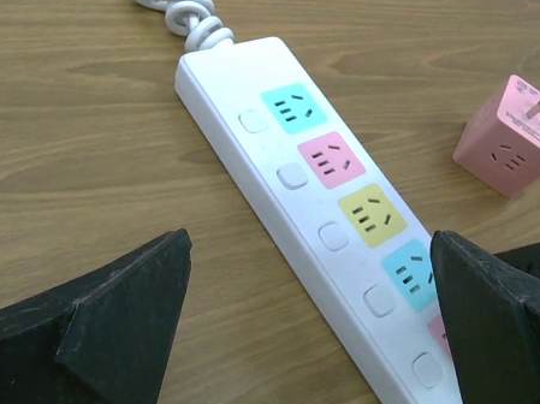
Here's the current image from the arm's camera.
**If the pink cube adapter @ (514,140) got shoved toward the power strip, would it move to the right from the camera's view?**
No.

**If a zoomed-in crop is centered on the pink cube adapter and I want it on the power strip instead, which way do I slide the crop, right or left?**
Left.

